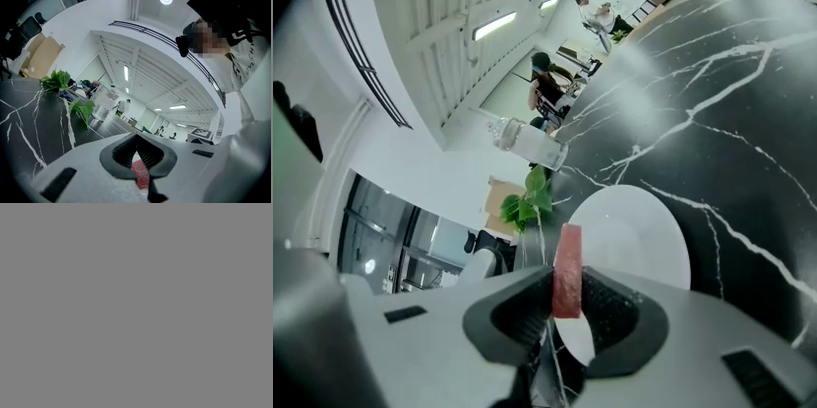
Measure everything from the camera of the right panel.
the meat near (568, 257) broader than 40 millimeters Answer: No.
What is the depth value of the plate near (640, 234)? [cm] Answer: 9.8 centimeters.
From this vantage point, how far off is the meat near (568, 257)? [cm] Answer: 10.3 centimeters.
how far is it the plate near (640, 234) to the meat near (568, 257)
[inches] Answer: 2.1 inches.
